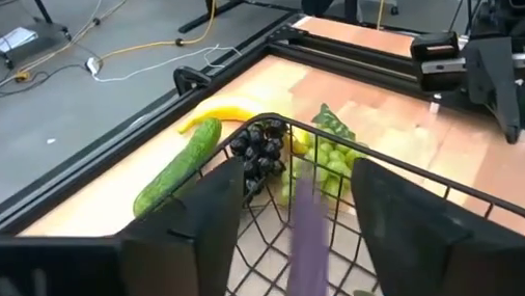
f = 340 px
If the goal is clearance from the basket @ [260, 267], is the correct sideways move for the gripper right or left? right
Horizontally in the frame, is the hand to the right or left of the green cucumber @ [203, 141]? right
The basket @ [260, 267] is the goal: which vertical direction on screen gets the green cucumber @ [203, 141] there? down
